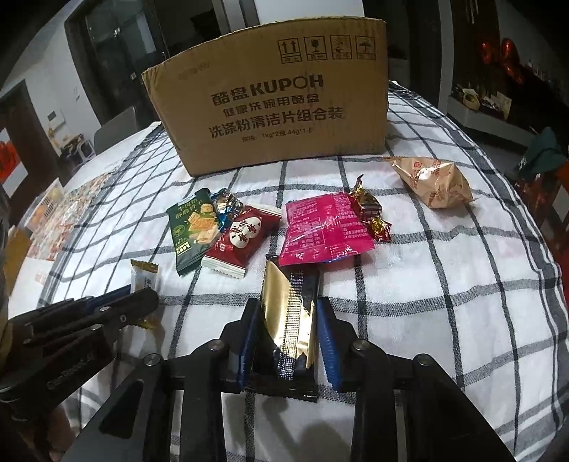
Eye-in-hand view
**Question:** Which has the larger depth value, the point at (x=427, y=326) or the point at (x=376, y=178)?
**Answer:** Between the point at (x=427, y=326) and the point at (x=376, y=178), the object deeper in the scene is the point at (x=376, y=178).

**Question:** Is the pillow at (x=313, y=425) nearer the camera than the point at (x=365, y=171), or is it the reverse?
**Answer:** There isn't a pillow in this view.

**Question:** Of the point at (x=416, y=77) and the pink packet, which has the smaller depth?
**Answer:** Of the point at (x=416, y=77) and the pink packet, the camera is closer to the pink packet.

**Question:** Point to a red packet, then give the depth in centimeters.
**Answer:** (x=238, y=238), 14.9 cm

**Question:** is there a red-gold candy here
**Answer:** yes

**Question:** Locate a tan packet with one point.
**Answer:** (x=434, y=181)

